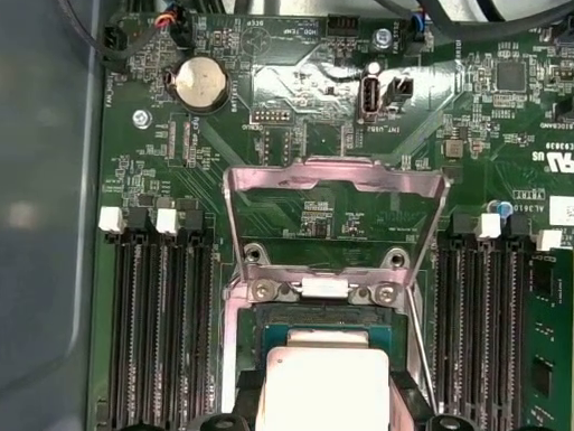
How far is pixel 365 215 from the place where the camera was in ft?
0.567

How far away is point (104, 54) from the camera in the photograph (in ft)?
0.533

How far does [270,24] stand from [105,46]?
0.206 ft

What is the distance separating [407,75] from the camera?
0.173 m

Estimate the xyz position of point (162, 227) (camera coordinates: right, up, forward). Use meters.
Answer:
(-0.044, -0.004, 0.158)

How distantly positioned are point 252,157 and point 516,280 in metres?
0.111

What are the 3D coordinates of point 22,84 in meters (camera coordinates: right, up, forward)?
(-0.079, 0.039, 0.133)

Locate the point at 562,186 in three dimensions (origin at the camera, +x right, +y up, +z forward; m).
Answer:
(0.109, 0.011, 0.170)

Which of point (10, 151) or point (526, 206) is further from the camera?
point (526, 206)

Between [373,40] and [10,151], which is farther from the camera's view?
[373,40]

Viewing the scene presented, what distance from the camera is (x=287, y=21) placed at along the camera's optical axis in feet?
0.575

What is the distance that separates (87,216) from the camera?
0.565 ft

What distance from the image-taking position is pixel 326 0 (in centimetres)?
18.7

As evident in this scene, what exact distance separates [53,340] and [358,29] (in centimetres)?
16.1

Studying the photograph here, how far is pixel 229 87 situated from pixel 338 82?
43 millimetres

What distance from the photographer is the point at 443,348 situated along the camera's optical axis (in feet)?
0.553

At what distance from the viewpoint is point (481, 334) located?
167mm

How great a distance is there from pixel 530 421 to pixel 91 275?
0.173 metres

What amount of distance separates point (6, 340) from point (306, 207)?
0.106 meters

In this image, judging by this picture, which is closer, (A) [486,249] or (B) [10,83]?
(B) [10,83]

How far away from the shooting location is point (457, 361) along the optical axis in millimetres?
168
